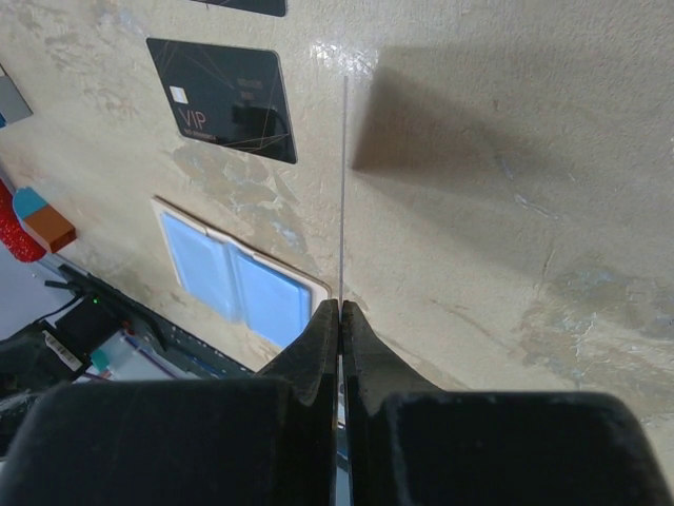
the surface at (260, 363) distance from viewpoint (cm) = 42.3
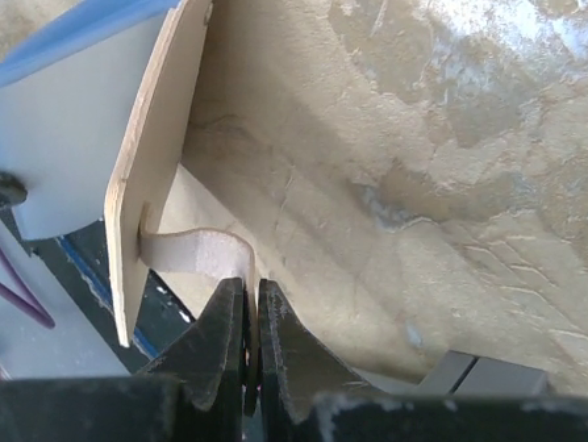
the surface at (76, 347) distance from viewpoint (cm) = 41.5
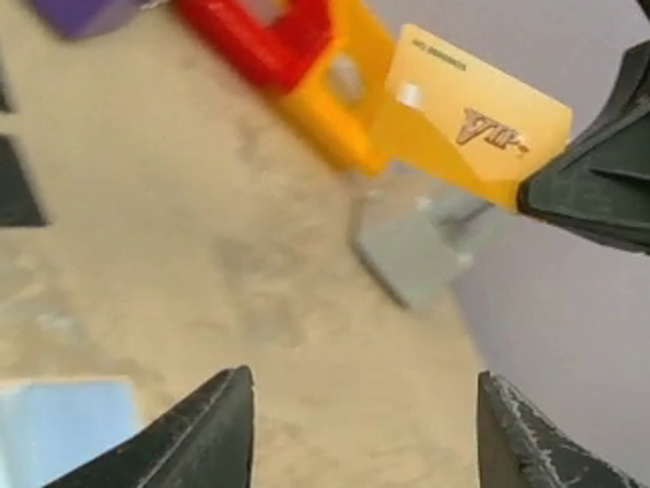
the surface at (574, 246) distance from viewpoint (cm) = 79.6
